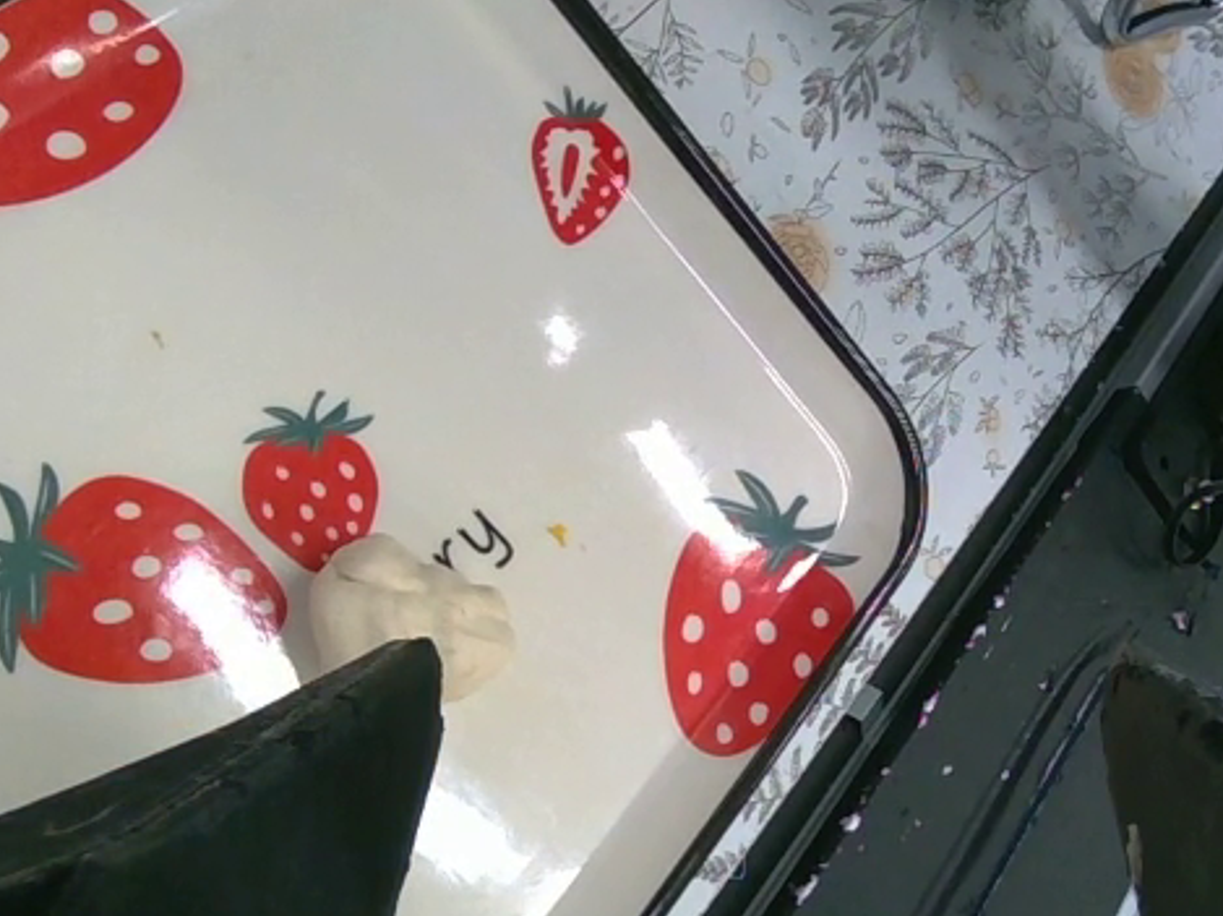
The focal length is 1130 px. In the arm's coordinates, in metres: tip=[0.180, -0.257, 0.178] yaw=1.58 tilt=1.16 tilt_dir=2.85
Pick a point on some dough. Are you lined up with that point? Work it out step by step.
Dough: at (384, 593)
Going straight down, the gripper lands at: (404, 701)
Gap right in the image ≈ -0.015 m
Gap up in the image ≈ 0.023 m
Image right, in the arm's axes = (cos(yaw), sin(yaw)) = (cos(1.58), sin(1.58)) = (-0.009, 1.000)
Image up, in the arm's axes = (-sin(yaw), cos(yaw)) = (-1.000, -0.009)
Move = gap right × image right + gap up × image up = -0.015 × (-0.009, 1.000) + 0.023 × (-1.000, -0.009) = (-0.023, -0.015) m
Target = tip + move = (0.180, -0.257) + (-0.023, -0.015) = (0.157, -0.272) m
Distance to move = √((-0.023)² + (-0.015)²) = 0.027 m
Lined up (within 0.02 m)? 0.027 ≥ 0.02, so no
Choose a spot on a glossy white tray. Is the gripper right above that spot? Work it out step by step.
Glossy white tray: at (290, 173)
Going straight down, the gripper lands at: (404, 701)
Gap right in the image ≈ -0.039 m
Gap up in the image ≈ 0.131 m
Image right, in the arm's axes = (cos(yaw), sin(yaw)) = (cos(1.58), sin(1.58)) = (-0.009, 1.000)
Image up, in the arm's axes = (-sin(yaw), cos(yaw)) = (-1.000, -0.009)
Move = gap right × image right + gap up × image up = -0.039 × (-0.009, 1.000) + 0.131 × (-1.000, -0.009) = (-0.131, -0.040) m
Target = tip + move = (0.180, -0.257) + (-0.131, -0.040) = (0.049, -0.297) m
Distance to move = √((-0.131)² + (-0.040)²) = 0.137 m
Lined up (within 0.02 m)? 0.137 ≥ 0.02, so no
